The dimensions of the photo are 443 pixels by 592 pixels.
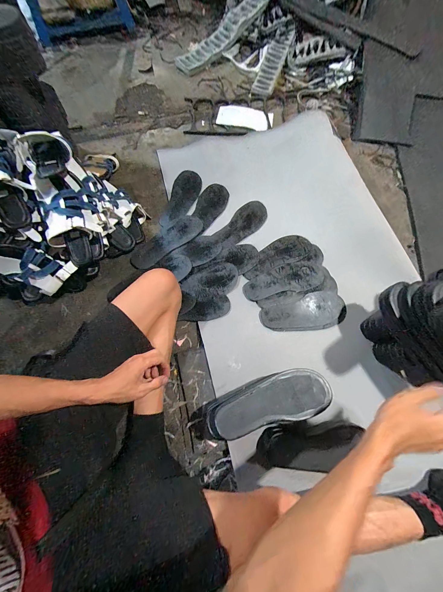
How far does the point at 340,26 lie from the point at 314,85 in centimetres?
30.6

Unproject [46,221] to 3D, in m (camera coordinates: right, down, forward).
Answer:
(-0.403, -0.171, 0.522)

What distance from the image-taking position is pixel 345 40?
1034 millimetres

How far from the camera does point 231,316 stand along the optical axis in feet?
2.138

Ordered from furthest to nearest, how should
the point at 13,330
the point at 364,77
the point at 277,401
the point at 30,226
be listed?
the point at 364,77 → the point at 13,330 → the point at 30,226 → the point at 277,401

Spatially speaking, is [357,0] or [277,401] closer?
[277,401]

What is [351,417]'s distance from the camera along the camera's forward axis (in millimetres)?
558

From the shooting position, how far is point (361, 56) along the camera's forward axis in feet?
3.383

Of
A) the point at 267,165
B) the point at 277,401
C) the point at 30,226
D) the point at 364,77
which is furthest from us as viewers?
the point at 364,77

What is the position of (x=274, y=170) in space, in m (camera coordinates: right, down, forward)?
(0.215, -0.509, 0.919)

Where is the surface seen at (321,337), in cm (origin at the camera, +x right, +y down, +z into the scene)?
(28.8, 11.9, 65.0)

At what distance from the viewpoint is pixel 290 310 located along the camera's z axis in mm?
661

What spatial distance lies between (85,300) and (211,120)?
87.0 centimetres

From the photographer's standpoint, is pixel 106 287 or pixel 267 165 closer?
pixel 106 287

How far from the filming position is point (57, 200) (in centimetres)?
52.8

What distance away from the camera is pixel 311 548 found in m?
0.258

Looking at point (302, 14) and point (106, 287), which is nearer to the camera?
point (106, 287)

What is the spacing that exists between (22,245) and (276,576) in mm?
738

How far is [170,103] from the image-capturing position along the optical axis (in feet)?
3.466

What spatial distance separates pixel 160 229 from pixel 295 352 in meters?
0.573

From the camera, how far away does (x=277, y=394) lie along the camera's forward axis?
48.4cm

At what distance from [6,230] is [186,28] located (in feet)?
4.774

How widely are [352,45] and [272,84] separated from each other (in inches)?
15.73
